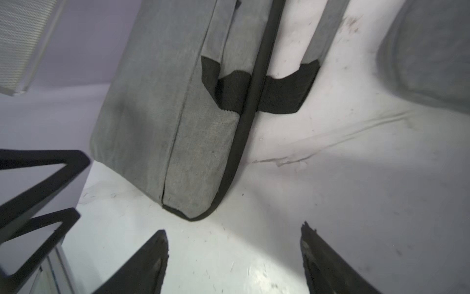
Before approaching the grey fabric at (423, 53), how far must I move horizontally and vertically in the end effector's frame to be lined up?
Right by 110 mm, then up by 90 mm
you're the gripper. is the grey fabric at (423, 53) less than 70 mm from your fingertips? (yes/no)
No
